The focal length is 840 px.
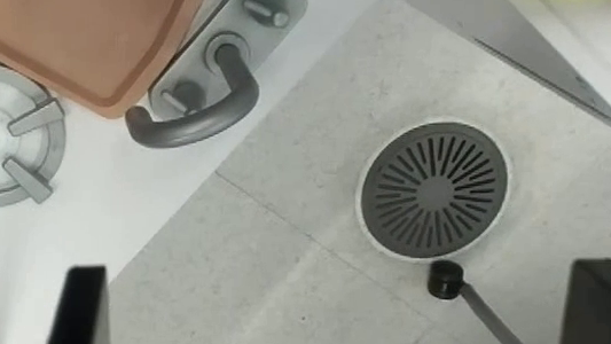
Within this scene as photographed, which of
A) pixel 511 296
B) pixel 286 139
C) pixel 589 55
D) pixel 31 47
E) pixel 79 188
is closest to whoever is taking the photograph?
pixel 589 55

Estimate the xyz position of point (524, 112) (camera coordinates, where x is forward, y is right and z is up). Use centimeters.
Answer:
(127.9, 31.2, 8.4)

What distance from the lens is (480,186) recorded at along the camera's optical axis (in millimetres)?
1302

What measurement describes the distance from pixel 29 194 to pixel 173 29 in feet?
0.64

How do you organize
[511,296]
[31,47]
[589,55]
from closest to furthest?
[589,55], [31,47], [511,296]

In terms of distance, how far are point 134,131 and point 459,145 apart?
757 mm

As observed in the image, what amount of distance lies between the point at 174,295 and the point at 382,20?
52.2 cm

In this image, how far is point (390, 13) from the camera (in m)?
1.18

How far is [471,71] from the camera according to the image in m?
1.24

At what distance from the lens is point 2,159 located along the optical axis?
0.71 m

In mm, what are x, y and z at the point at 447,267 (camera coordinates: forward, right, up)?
(1334, 215, -149)

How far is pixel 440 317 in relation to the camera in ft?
4.58

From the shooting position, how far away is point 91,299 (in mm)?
134

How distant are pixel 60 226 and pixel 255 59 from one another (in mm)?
238

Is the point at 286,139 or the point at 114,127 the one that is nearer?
the point at 114,127

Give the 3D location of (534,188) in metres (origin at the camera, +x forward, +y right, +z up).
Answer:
(1.331, 0.341, -0.027)

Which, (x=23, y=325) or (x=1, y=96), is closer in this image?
(x=1, y=96)

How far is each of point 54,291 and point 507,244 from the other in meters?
0.80

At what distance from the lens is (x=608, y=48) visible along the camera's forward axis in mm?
359

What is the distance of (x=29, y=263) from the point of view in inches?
30.00

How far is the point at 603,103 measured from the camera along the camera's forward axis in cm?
38.0

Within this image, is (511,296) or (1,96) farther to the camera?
(511,296)

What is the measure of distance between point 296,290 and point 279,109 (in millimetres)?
308
